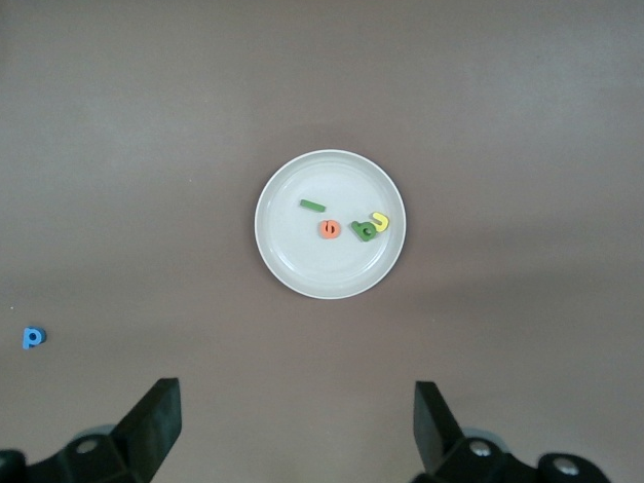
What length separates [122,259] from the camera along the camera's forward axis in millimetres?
558

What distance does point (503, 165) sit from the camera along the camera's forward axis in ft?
1.743

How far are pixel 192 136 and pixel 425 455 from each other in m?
0.494

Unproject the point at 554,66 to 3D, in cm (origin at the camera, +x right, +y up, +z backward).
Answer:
(30.0, 22.7, -50.8)

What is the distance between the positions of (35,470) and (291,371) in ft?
1.648

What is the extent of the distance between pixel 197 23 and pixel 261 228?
10.64 inches

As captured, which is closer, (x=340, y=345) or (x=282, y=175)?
(x=282, y=175)

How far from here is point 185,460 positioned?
61.8 centimetres

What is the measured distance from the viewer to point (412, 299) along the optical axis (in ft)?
1.857

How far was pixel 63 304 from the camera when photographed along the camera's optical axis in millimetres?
570

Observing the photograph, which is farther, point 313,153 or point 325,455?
point 325,455

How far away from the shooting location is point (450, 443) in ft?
0.365

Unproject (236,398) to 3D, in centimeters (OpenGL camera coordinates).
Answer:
(-12.8, -23.6, -59.6)

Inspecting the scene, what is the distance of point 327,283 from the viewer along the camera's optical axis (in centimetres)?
55.3

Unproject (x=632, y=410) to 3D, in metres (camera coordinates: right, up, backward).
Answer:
(0.475, -0.259, -0.595)

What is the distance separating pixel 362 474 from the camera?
620 mm

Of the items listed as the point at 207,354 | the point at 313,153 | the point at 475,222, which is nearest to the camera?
the point at 313,153

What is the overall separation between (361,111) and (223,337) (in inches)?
14.59

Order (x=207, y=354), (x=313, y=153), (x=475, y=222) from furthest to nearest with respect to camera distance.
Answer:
1. (x=207, y=354)
2. (x=475, y=222)
3. (x=313, y=153)

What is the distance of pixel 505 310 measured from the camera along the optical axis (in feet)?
1.864

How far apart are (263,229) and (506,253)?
0.340 m

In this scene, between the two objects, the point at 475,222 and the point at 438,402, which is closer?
the point at 438,402

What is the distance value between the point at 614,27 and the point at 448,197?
294 millimetres
